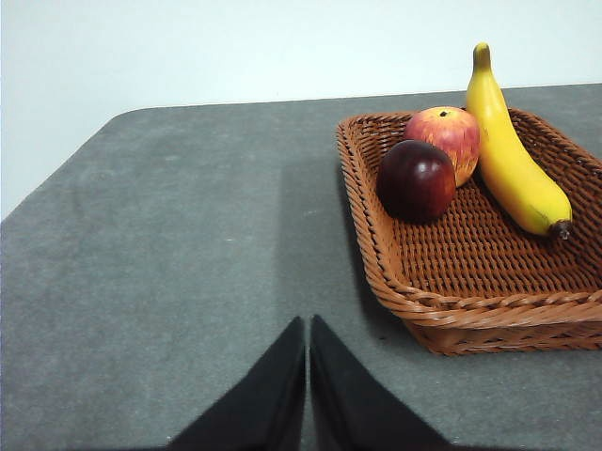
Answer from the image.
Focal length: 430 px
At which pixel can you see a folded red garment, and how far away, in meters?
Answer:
I can't answer that: there isn't a folded red garment in the photo.
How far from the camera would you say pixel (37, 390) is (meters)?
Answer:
0.249 meters
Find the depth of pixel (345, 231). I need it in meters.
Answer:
0.373 meters
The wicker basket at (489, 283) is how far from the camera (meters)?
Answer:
0.294 meters
